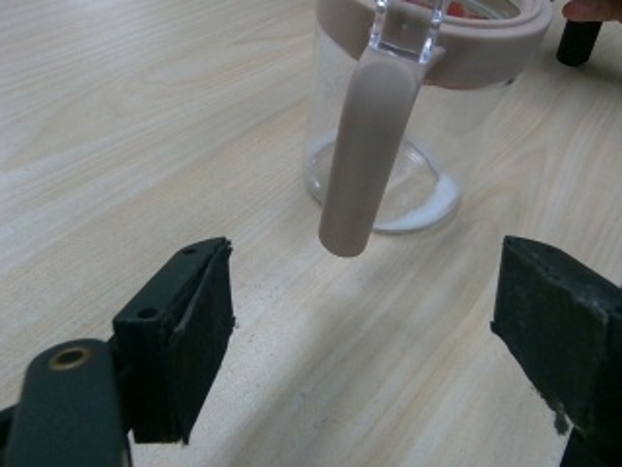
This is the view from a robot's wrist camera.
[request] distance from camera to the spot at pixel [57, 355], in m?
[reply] about 0.068 meters
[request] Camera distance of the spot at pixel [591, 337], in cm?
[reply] about 6.5 centimeters
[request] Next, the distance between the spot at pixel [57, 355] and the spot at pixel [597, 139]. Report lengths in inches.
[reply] about 11.7 inches
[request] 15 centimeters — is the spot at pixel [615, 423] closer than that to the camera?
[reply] yes
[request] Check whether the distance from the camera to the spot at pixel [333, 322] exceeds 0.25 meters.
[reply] no
